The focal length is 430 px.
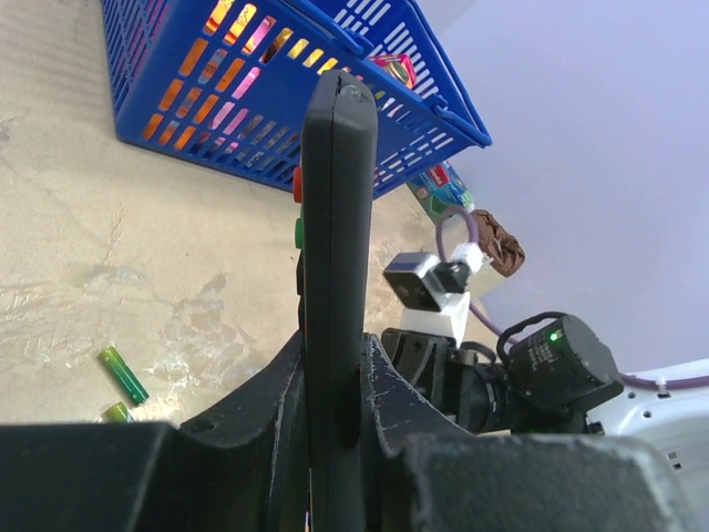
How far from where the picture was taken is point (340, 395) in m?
0.103

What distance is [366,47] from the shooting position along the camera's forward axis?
334 mm

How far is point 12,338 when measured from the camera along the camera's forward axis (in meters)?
0.258

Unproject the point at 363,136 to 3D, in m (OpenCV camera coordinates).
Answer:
(0.000, -0.023, 0.076)

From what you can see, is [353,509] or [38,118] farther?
[38,118]

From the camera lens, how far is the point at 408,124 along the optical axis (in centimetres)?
45.5

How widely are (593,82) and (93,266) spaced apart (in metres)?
0.764

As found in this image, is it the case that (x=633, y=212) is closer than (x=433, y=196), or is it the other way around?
(x=633, y=212)

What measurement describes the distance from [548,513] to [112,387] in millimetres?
318

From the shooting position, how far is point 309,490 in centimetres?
11.0

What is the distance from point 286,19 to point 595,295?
25.91 inches

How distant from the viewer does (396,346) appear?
0.310 meters

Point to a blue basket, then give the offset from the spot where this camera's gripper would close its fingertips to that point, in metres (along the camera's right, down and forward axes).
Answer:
(222, 99), offset (-0.109, -0.168, 0.214)

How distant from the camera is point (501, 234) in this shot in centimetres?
67.3

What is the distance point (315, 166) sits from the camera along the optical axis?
0.077m

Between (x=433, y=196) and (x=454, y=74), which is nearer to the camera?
(x=454, y=74)

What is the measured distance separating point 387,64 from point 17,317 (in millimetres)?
480

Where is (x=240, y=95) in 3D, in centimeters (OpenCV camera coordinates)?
(-10.4, -14.9, 37.0)
